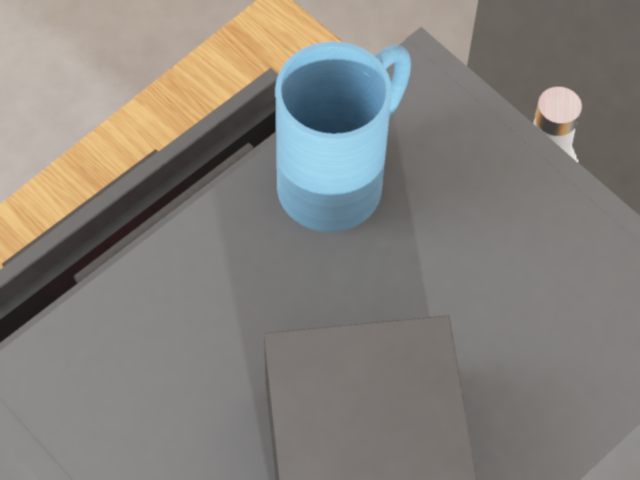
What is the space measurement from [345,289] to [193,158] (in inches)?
11.59

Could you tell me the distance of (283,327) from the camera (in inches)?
37.20

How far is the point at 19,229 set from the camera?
1.32 m

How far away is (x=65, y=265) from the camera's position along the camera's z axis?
117.2cm

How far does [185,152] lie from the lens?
3.930 ft

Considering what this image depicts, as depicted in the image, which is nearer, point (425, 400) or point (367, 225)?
point (425, 400)

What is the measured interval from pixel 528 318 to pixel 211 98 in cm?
51.6

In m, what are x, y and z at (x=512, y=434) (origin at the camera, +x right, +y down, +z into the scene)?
(0.110, 0.111, 0.915)

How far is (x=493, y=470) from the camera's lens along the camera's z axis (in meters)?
0.91

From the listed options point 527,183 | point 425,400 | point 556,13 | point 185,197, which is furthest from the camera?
point 556,13

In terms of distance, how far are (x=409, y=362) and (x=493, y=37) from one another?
1.11m

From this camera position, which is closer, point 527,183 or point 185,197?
point 527,183

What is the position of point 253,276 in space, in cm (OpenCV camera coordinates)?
(-4.0, 2.2, 96.1)

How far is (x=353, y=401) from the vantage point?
0.85m

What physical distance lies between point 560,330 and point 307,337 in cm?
17.1

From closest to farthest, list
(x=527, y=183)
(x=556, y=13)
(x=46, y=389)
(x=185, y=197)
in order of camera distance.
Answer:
(x=46, y=389), (x=527, y=183), (x=185, y=197), (x=556, y=13)

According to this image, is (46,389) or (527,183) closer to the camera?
(46,389)

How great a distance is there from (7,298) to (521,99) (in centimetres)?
95.3

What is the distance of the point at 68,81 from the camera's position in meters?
2.24

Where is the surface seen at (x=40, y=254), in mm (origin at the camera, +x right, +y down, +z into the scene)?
(-201, 10, 1148)

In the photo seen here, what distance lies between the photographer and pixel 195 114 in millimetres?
1379

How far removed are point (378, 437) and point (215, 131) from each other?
16.96 inches

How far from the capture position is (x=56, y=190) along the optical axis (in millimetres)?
1340
